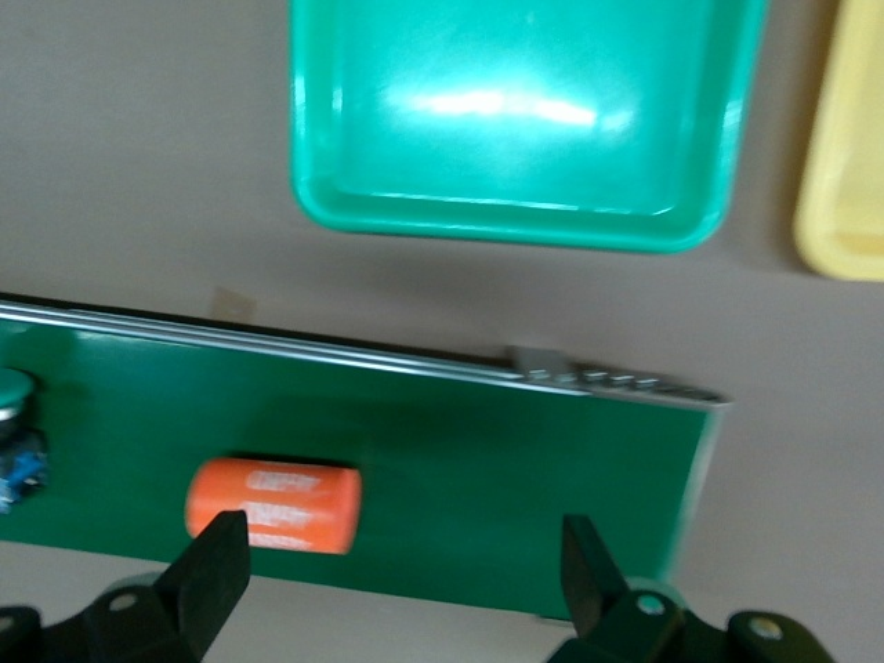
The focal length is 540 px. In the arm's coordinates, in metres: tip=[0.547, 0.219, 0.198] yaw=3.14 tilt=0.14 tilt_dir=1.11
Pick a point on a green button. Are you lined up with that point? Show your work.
Green button: pixel (17, 386)
Going straight down, the gripper lands at: (438, 384)
Error right in the picture ≈ -0.238 m
Error up in the picture ≈ -0.001 m
Picture right, in the arm's axes = (cos(yaw), sin(yaw)) = (cos(3.14), sin(3.14)) = (-1.000, 0.002)
Picture up, in the arm's axes = (-sin(yaw), cos(yaw)) = (-0.002, -1.000)
Move = error right × picture right + error up × picture up = -0.238 × (-1.000, 0.002) + (-0.001) × (-0.002, -1.000) = (0.238, 0.001) m
Target = tip + move = (0.547, 0.219) + (0.238, 0.001) = (0.785, 0.220) m
Length of the move = √(0.238² + 0.001²) = 0.238 m
Lined up (within 0.02 m)? 0.238 ≥ 0.02, so no
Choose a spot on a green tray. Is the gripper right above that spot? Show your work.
Green tray: pixel (567, 123)
Going straight down, the gripper lands at: (438, 384)
Error right in the picture ≈ 0.076 m
Error up in the picture ≈ 0.142 m
Picture right, in the arm's axes = (cos(yaw), sin(yaw)) = (cos(3.14), sin(3.14)) = (-1.000, 0.002)
Picture up, in the arm's axes = (-sin(yaw), cos(yaw)) = (-0.002, -1.000)
Move = error right × picture right + error up × picture up = 0.076 × (-1.000, 0.002) + 0.142 × (-0.002, -1.000) = (-0.076, -0.142) m
Target = tip + move = (0.547, 0.219) + (-0.076, -0.142) = (0.471, 0.077) m
Length of the move = √((-0.076)² + (-0.142)²) = 0.161 m
Lined up (within 0.02 m)? 0.161 ≥ 0.02, so no
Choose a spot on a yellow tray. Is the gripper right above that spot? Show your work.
Yellow tray: pixel (839, 217)
Going straight down, the gripper lands at: (438, 384)
Error right in the picture ≈ 0.242 m
Error up in the picture ≈ 0.086 m
Picture right, in the arm's axes = (cos(yaw), sin(yaw)) = (cos(3.14), sin(3.14)) = (-1.000, 0.002)
Picture up, in the arm's axes = (-sin(yaw), cos(yaw)) = (-0.002, -1.000)
Move = error right × picture right + error up × picture up = 0.242 × (-1.000, 0.002) + 0.086 × (-0.002, -1.000) = (-0.242, -0.086) m
Target = tip + move = (0.547, 0.219) + (-0.242, -0.086) = (0.305, 0.133) m
Length of the move = √((-0.242)² + (-0.086)²) = 0.257 m
Lined up (within 0.02 m)? 0.257 ≥ 0.02, so no
